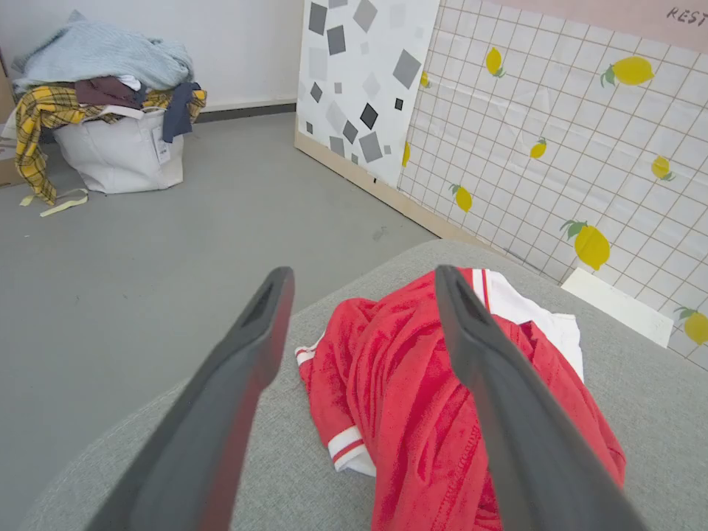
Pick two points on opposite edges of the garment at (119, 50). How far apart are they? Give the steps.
Actual size ≈ 39.6 cm
Opposite edges: (31, 52), (184, 49)
Size in the image = √((184 - 31)² + (52 - 49)²) = 153 px
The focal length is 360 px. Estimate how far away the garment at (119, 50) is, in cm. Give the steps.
Depth = focal length · actual size / size in the image = 360 · 39.6 / 153 = 93.2 cm
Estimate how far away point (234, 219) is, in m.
1.090
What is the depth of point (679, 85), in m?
0.628
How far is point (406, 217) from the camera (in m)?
1.219
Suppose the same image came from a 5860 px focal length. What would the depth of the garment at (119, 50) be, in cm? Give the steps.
Depth = focal length · actual size / size in the image = 5860 · 39.6 / 153 = 1516.7 cm
